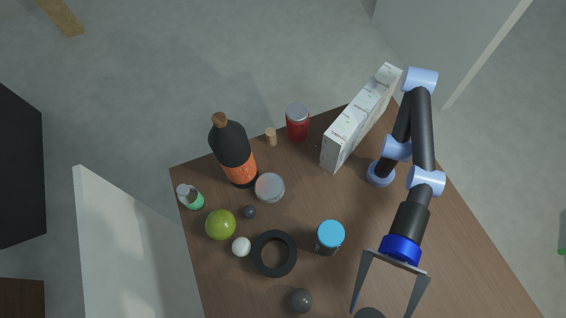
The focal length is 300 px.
Give me the range from the camera to point column 455, row 67. Roughly is fine. Say it as you would aloud. -> One thousand five hundred forty-two millimetres
Which has the larger depth value, the bottle at column 233, row 151 or the can at column 269, row 187? -> The can
How far into the scene is the cylinder at column 271, row 136, counting from the camera? Roughly is fine. Say it as you would aloud. -> Eight hundred eighty-one millimetres
hey which is further back, point column 410, row 85 or point column 207, row 156 -> Point column 207, row 156
I need to know which is nearer the camera, point column 58, row 274 or point column 403, row 66. -> Point column 58, row 274
Give me the range from the camera to point column 535, row 235. Roughly is fine. Say it as you would aloud. -> One thousand four hundred sixty-one millimetres
I need the actual distance from the bottle at column 233, row 151 to the cylinder at column 271, row 136, not the on-screen one. Roughly is fine. Say it as you would aloud. -> Two hundred thirty millimetres
What depth does the camera see point column 242, row 115 at? Roughly is fine. Say it as you would aloud. -> One thousand eight hundred thirty-eight millimetres
